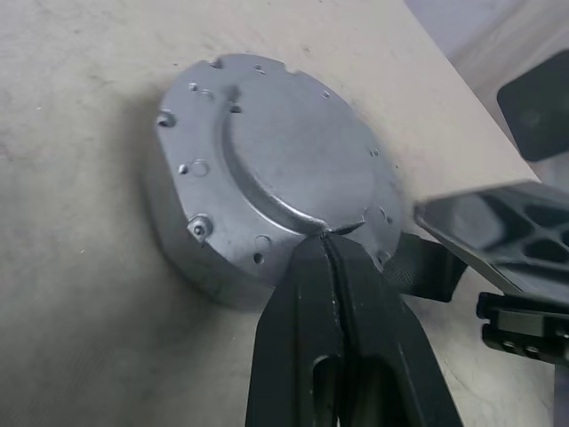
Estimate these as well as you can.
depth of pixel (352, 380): 61 millimetres
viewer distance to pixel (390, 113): 293 millimetres
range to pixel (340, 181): 120 millimetres
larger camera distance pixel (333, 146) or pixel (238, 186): Pixel (333, 146)
